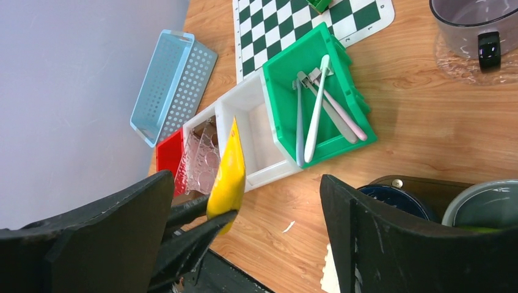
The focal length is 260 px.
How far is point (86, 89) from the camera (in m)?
0.721
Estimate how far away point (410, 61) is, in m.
0.360
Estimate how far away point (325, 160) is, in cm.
42.0
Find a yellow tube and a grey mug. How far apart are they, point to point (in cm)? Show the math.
Yellow tube: pixel (225, 198), depth ≈ 21.3 cm
Grey mug: pixel (484, 25), depth ≈ 23.8 cm
Gap across the image ≈ 27.9 cm
Depth gap = 23.8 − 21.3 = 2.5 cm
Total distance = √(gap across the image² + depth gap²) = √(27.9² + 2.5²) = 28.0 cm
